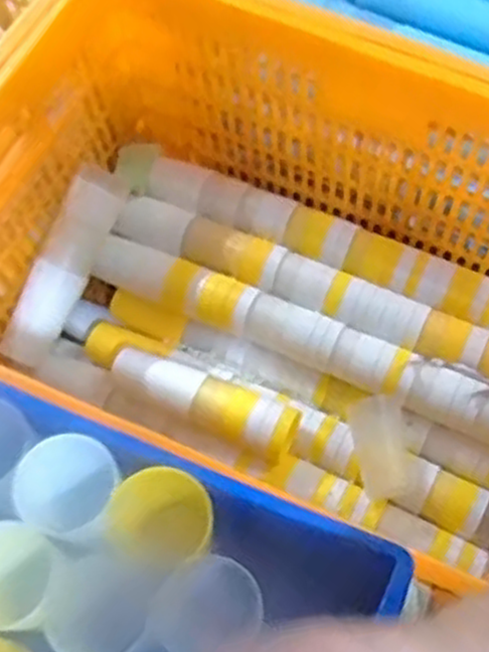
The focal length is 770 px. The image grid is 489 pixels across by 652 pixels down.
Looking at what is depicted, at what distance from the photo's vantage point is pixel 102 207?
91.7cm

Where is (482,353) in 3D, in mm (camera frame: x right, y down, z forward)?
(275, 32, 867)

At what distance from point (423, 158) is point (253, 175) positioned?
0.262 meters

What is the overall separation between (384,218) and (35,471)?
63.5cm

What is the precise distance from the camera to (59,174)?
930mm

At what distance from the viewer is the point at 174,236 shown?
0.970m

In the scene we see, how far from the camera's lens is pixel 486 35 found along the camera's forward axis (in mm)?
1095

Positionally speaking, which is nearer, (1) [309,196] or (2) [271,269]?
(2) [271,269]

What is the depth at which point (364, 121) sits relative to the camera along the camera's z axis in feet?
2.844

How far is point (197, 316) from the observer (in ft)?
3.082

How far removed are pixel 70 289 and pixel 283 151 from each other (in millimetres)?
315

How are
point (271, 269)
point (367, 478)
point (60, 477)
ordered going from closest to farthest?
point (60, 477) < point (367, 478) < point (271, 269)

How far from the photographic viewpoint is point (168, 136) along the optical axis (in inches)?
41.85

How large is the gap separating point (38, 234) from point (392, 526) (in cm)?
54.9

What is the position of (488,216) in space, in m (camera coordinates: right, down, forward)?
(0.292, -0.130, 0.906)

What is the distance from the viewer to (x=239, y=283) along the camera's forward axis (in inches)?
36.60

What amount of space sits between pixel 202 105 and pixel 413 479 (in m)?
0.527

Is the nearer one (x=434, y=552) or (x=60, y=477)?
(x=60, y=477)

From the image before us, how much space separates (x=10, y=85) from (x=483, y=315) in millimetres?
562

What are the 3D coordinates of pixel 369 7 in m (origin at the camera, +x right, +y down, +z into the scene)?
(0.185, -0.463, 1.142)

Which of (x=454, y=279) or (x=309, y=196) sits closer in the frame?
(x=454, y=279)

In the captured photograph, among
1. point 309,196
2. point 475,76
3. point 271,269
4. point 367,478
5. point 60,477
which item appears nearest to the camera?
point 60,477

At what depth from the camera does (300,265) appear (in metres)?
0.931
